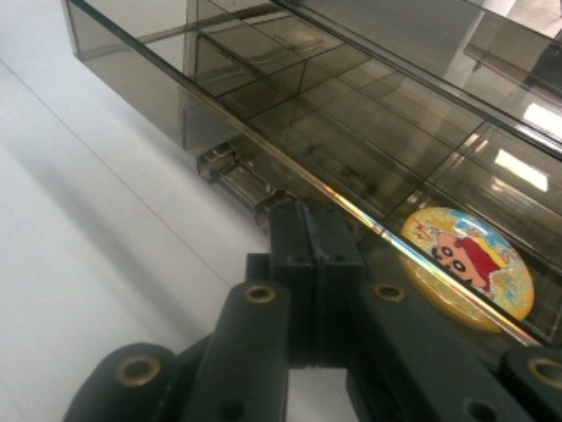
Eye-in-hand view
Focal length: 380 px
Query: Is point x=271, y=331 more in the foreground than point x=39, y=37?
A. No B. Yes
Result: B
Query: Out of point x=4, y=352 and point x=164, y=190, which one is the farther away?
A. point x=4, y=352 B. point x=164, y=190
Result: B
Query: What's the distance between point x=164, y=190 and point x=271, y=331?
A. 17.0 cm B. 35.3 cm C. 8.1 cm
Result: A
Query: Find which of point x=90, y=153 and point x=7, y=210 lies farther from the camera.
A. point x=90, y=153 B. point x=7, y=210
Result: A
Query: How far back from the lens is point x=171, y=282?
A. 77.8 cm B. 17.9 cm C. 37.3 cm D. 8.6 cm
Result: B
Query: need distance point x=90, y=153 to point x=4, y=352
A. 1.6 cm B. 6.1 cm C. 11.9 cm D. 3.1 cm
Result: C
